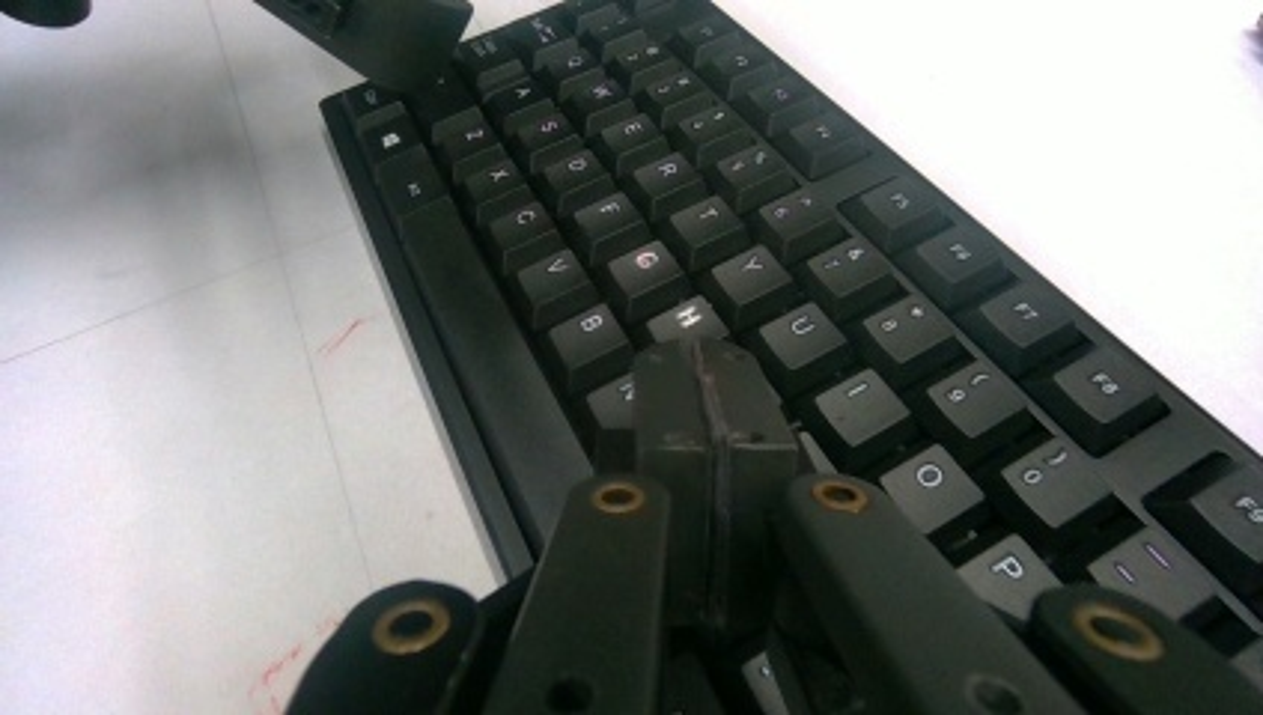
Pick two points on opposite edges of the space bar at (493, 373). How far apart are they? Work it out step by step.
Real size ~ 1.6 cm
Edge pixels: (462, 387), (531, 357)
Size in pixels = sqrt((531 - 462)**2 + (387 - 357)**2) = 75 px
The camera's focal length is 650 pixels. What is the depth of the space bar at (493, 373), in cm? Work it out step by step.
Distance = focal length * real size / size in pixels = 650 * 1.6 / 75 = 13.9 cm
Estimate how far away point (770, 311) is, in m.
0.140
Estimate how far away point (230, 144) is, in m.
0.217
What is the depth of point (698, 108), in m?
0.177
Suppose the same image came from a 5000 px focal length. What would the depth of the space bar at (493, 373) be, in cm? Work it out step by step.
Distance = focal length * real size / size in pixels = 5000 * 1.6 / 75 = 106.7 cm
